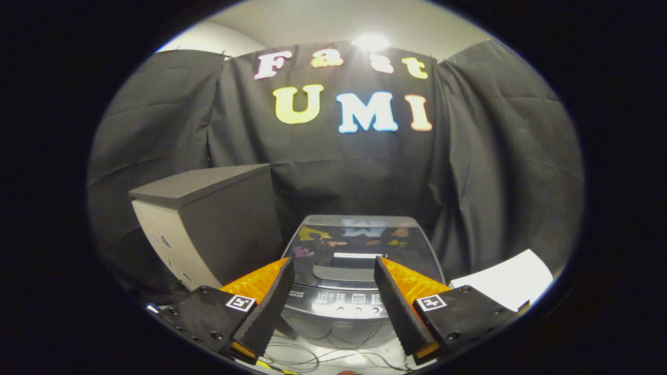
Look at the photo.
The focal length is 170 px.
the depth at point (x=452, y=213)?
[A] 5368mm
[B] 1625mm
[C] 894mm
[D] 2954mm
C

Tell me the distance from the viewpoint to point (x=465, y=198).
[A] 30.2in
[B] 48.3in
A

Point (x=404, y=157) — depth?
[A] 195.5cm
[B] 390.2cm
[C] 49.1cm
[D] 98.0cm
D

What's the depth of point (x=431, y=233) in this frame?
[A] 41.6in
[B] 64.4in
A

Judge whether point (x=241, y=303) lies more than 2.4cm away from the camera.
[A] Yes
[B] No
A

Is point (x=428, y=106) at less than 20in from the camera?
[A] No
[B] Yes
A

